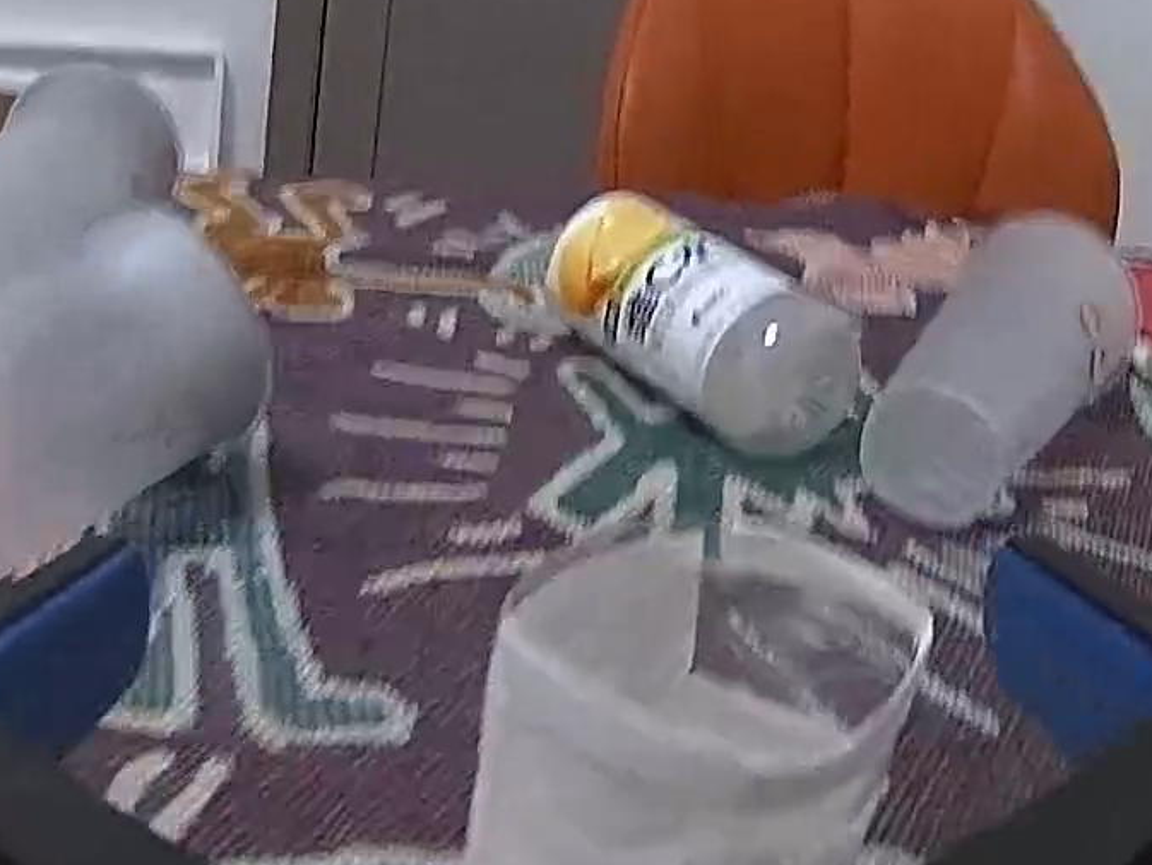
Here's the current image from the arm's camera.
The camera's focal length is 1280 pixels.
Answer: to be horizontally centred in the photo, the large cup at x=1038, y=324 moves left.
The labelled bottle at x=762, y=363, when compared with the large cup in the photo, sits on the left.
